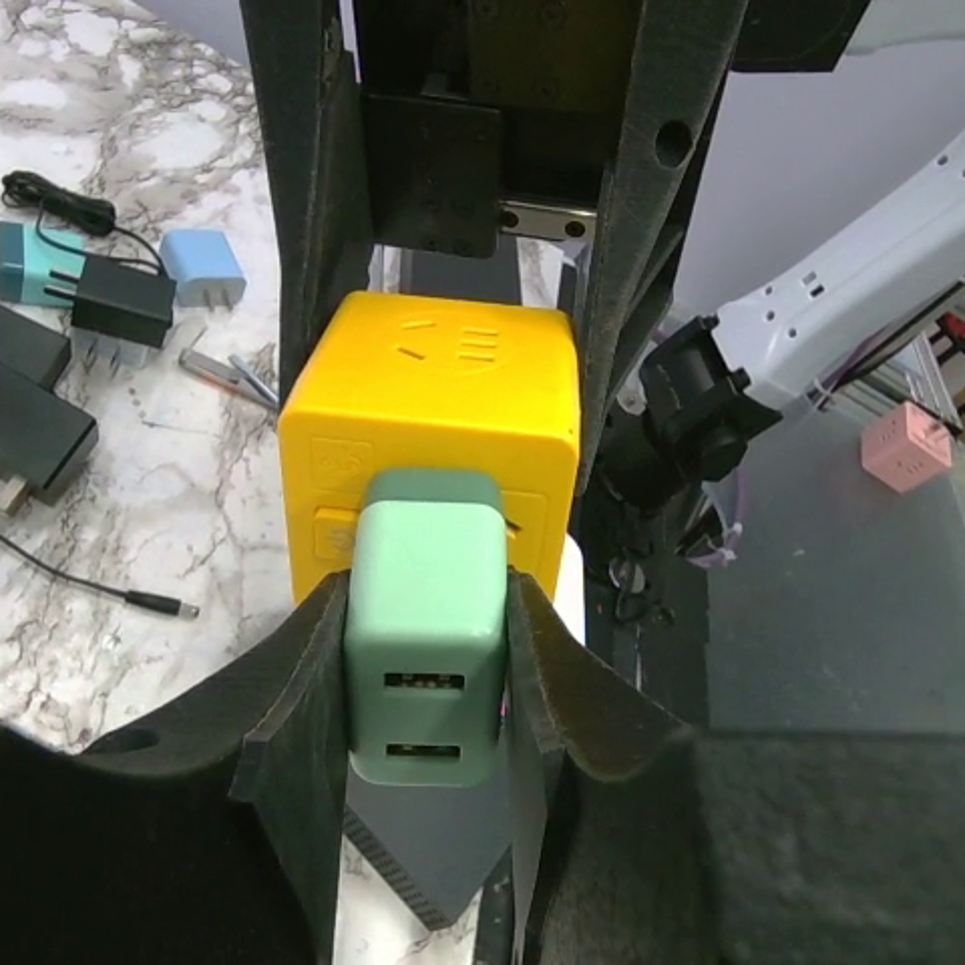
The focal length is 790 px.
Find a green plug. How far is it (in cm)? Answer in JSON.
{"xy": [427, 644], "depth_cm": 12.1}
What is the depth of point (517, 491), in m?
0.15
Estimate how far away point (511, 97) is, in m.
0.20
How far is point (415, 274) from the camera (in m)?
0.60
